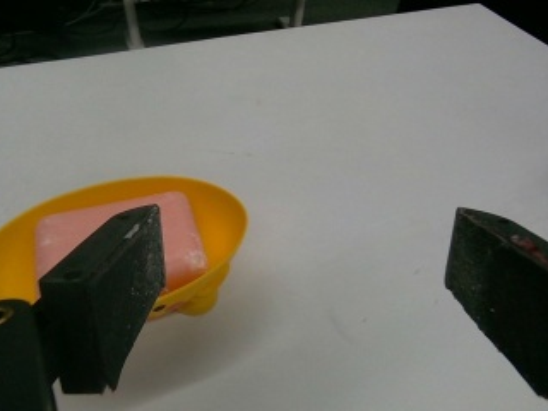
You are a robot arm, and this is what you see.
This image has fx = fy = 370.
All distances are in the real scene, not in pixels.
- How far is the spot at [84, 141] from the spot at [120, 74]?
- The vector from the spot at [84, 141] to the spot at [120, 74] has a length of 9.5 centimetres.
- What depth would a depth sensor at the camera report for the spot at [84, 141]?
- Judging by eye, the spot at [84, 141] is 29.0 centimetres from the camera.
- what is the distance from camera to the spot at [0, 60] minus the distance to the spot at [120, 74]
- Subtracting the depth of the spot at [120, 74] from that of the spot at [0, 60] gives 92.6 centimetres.
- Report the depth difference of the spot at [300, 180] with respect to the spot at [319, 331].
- Depth-wise, the spot at [300, 180] exceeds the spot at [319, 331] by 7.3 centimetres.
